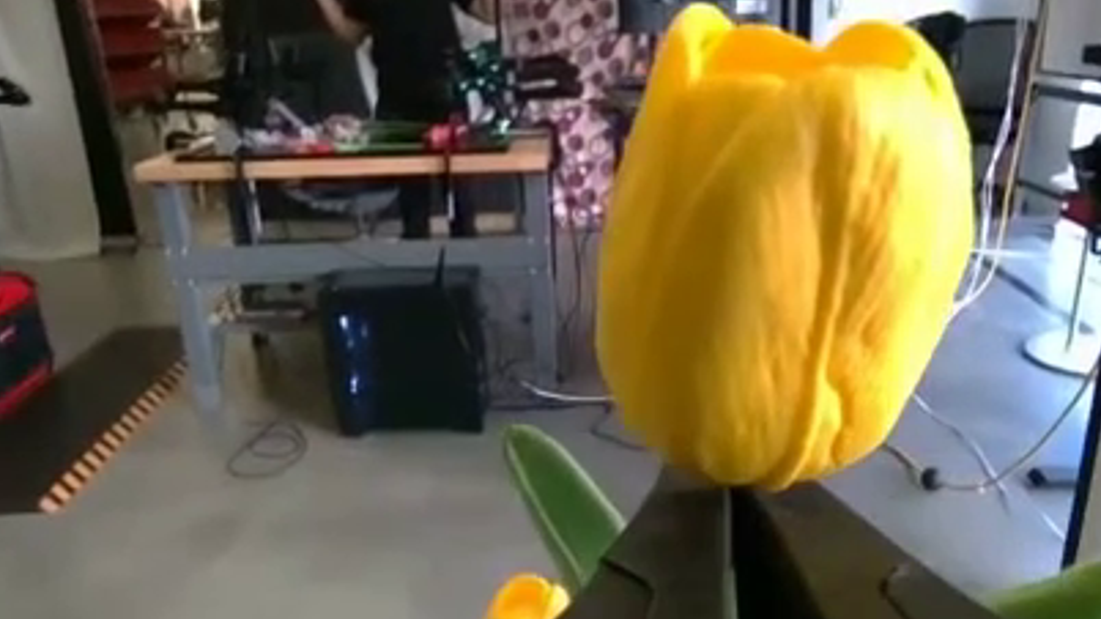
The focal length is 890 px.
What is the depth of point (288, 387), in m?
3.09
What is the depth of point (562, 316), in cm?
323.8
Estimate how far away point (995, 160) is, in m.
4.18
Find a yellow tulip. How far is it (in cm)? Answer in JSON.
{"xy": [784, 239], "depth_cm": 8.5}
